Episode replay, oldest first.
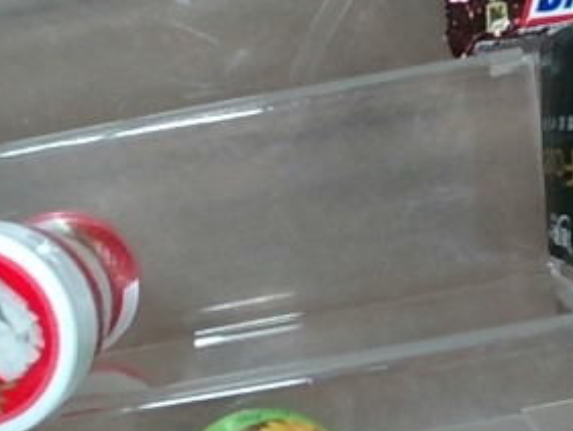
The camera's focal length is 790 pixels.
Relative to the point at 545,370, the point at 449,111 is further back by 0.138 meters.
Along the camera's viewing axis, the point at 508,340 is 0.211 meters out.
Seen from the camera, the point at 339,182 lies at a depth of 0.353 meters.
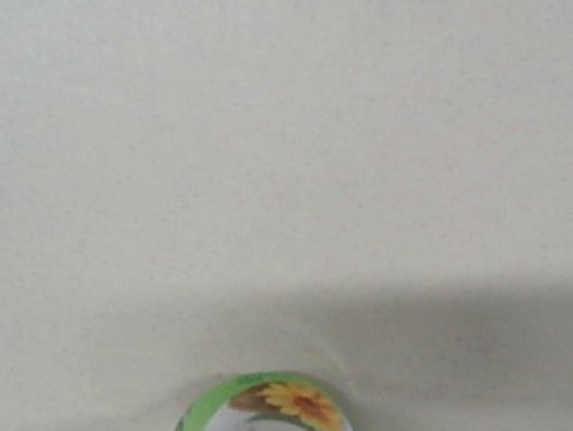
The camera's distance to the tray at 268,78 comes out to 0.213 meters.
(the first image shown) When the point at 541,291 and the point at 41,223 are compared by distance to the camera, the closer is the point at 41,223.
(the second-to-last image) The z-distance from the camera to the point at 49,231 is 0.222 meters.
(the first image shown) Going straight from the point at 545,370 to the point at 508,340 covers 0.013 meters.
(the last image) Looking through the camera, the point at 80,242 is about 0.216 meters away.
